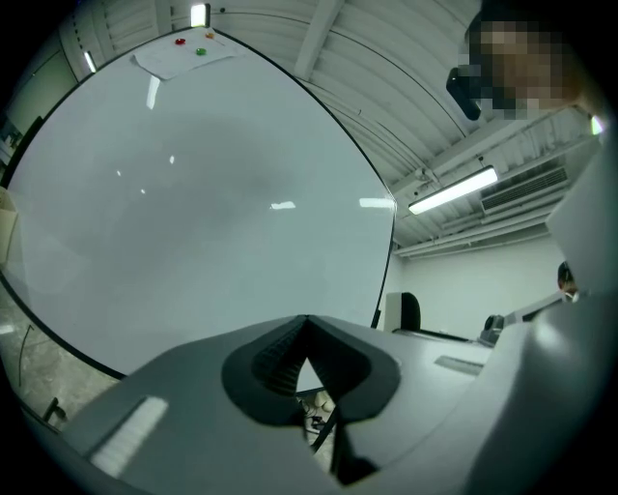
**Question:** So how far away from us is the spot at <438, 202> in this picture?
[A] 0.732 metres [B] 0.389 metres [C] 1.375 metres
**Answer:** C

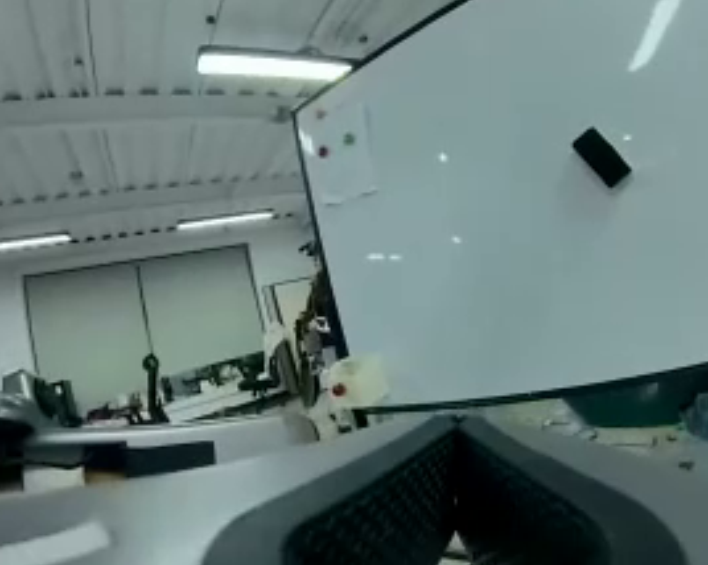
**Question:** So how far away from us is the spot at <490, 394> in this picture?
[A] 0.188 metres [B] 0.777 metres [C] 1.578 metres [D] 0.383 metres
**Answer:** B

